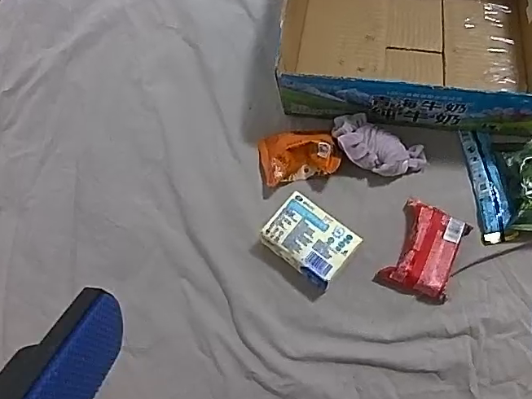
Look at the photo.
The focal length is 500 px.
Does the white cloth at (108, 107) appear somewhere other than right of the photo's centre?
yes
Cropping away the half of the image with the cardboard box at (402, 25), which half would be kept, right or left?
left
